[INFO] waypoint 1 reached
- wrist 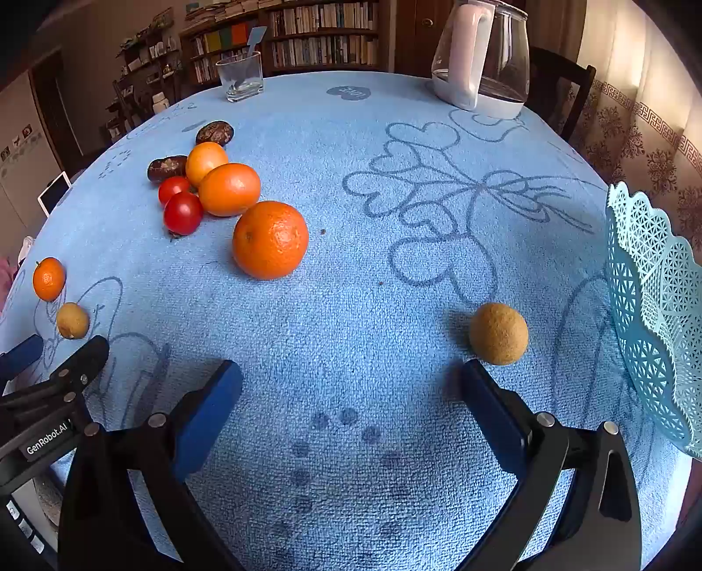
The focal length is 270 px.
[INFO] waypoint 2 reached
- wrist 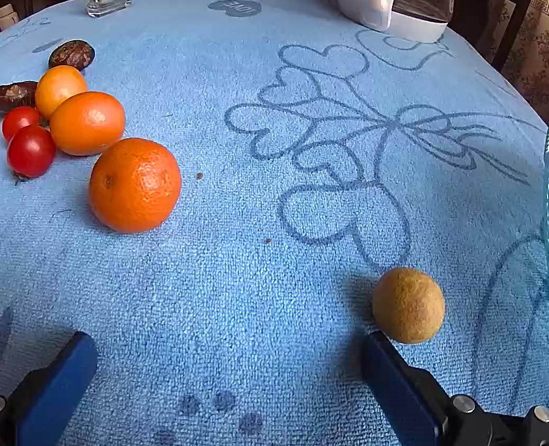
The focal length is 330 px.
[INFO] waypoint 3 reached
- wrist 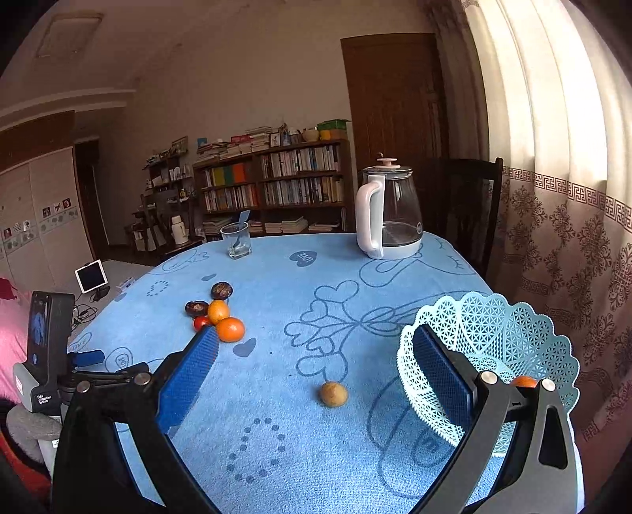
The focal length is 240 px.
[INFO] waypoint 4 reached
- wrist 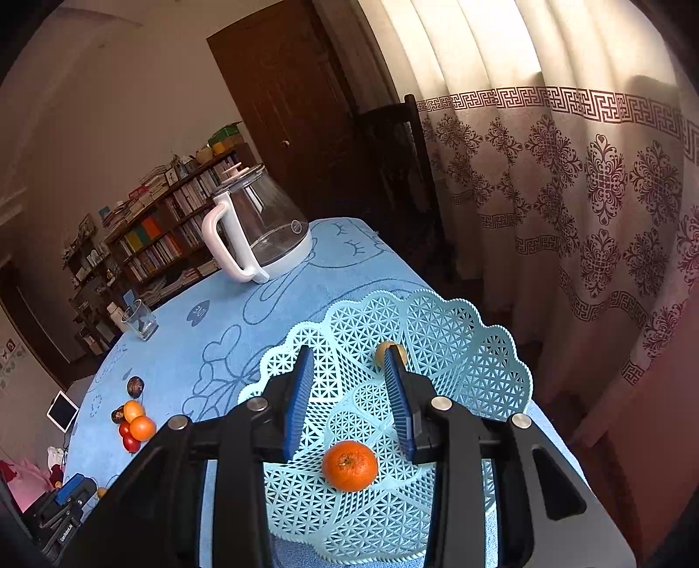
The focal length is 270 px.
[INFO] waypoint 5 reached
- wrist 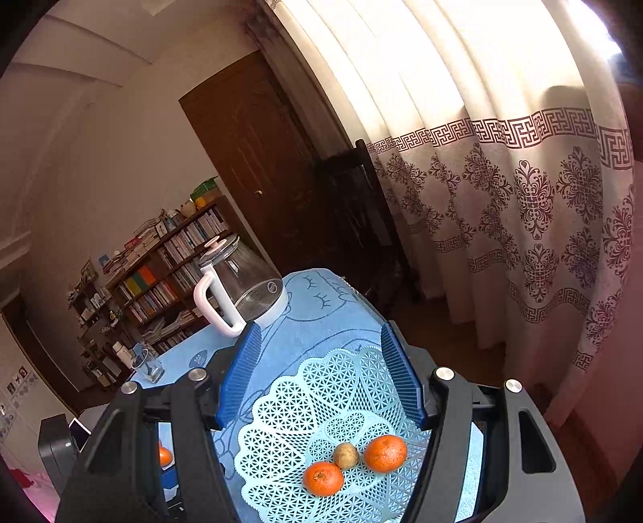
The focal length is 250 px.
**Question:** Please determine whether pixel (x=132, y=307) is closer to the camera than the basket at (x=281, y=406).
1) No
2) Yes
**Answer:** 1

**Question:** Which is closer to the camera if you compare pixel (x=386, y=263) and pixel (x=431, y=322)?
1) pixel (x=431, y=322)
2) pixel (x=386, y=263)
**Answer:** 1

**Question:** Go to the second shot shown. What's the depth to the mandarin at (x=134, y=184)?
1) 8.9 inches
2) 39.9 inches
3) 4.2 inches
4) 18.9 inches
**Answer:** 3

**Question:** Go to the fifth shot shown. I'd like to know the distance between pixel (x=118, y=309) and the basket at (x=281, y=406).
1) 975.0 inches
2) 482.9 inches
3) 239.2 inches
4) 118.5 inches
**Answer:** 4

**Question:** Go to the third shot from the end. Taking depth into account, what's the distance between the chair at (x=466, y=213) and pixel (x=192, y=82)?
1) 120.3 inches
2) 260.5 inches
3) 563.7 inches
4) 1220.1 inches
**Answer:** 1

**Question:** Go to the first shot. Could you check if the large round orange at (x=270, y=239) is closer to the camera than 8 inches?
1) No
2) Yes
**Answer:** 2

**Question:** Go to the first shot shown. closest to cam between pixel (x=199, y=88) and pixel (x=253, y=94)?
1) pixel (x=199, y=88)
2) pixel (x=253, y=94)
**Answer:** 2

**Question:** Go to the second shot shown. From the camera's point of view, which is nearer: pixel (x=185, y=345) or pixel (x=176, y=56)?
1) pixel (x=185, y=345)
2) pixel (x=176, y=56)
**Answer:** 1

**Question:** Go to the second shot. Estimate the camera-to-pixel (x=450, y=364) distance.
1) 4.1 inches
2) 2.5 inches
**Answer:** 1

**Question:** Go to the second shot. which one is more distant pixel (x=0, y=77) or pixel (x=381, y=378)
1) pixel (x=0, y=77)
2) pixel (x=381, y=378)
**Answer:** 1

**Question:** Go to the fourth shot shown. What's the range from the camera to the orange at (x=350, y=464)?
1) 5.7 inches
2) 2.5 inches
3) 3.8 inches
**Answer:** 1

